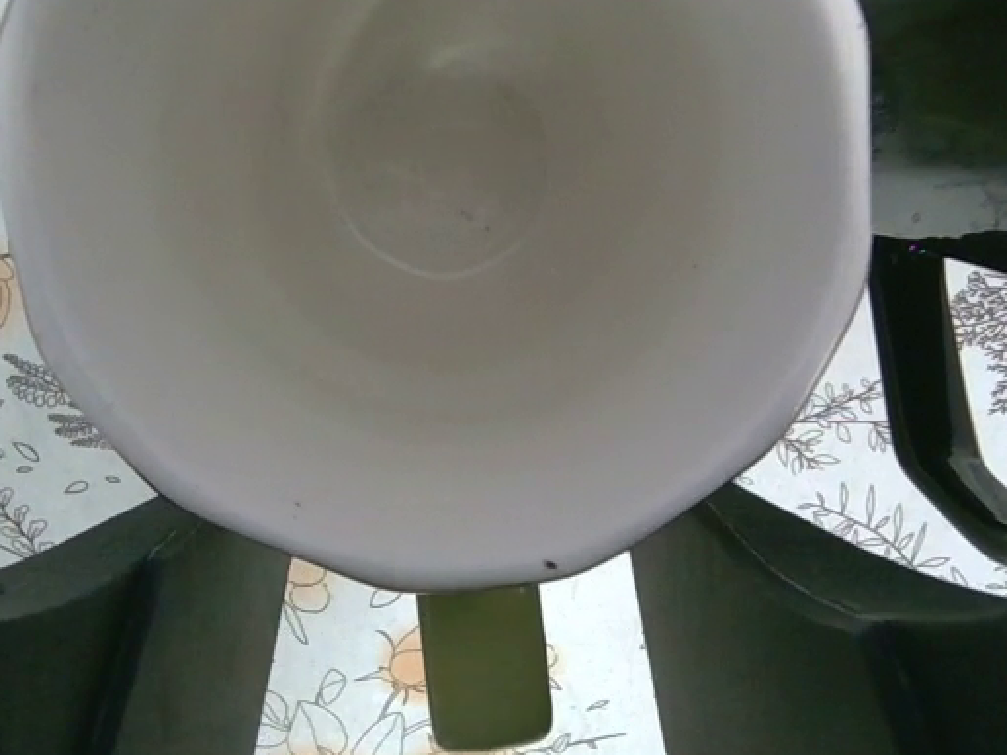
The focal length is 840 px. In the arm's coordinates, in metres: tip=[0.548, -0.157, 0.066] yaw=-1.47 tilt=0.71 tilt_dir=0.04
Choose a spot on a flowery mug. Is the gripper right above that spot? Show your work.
Flowery mug: pixel (429, 94)
Spot straight below the gripper: (465, 429)
Gap right in the picture: about -0.006 m
Gap up in the picture: about 0.055 m
Picture right, in the arm's axes = (cos(yaw), sin(yaw)) = (cos(-1.47), sin(-1.47)) = (0.101, -0.995)
Picture up, in the arm's axes = (-sin(yaw), cos(yaw)) = (0.995, 0.101)
Move = gap right * picture right + gap up * picture up = -0.006 * (0.101, -0.995) + 0.055 * (0.995, 0.101) = (0.054, 0.012) m
Goal = tip + move = (0.548, -0.157) + (0.054, 0.012) = (0.602, -0.145) m
Distance to move = sqrt(0.054^2 + 0.012^2) = 0.055 m
Lined up (within 0.02 m)? 0.055 >= 0.02, so no
